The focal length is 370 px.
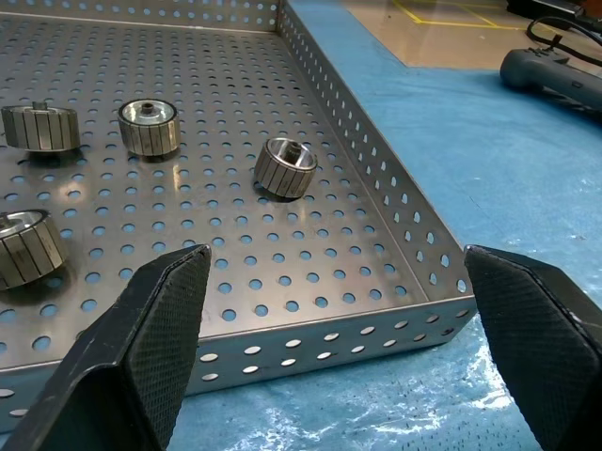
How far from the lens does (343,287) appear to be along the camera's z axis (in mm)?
187

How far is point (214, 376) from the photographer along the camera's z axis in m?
0.135

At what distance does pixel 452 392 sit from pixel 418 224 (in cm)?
8.2

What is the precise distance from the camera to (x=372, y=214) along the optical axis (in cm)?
22.7

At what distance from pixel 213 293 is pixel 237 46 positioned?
0.315m

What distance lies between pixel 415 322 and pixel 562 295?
3.30 inches

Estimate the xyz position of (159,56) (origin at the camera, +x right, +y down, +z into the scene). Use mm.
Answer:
(-128, -163, 348)

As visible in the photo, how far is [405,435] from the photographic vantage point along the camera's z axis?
146 mm

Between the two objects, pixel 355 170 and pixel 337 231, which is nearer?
pixel 337 231

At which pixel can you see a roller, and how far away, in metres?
[285, 167], 0.213 metres

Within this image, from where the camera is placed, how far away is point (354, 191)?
242 millimetres

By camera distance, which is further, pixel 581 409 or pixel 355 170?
pixel 355 170

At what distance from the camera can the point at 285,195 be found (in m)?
0.226

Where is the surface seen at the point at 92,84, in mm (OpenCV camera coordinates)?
(-163, -117, 295)

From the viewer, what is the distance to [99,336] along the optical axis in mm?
59

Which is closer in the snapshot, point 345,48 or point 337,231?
point 337,231

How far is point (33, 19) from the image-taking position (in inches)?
14.19

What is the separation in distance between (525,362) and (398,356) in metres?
0.097
